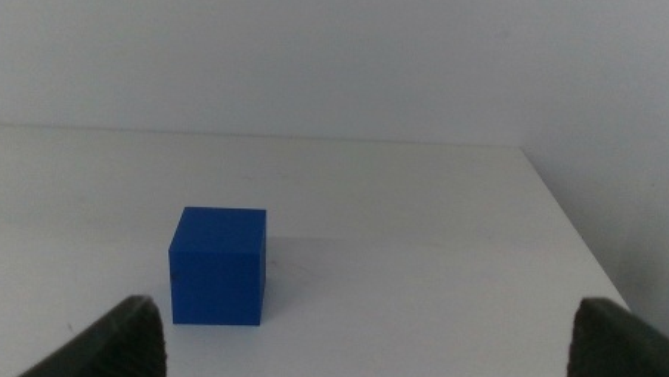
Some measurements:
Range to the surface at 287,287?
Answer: 17.1in
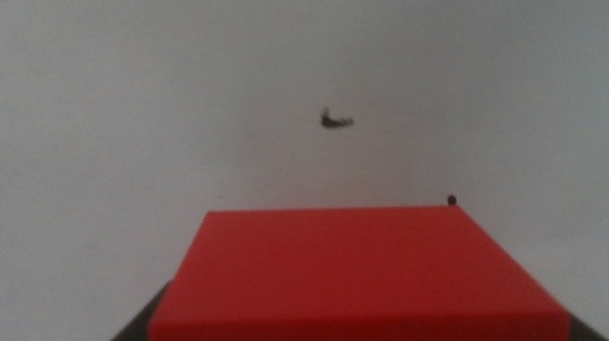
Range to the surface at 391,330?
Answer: 3.3in
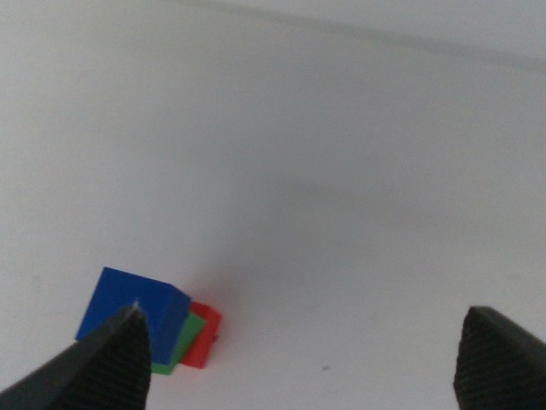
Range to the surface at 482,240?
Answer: 18.7in
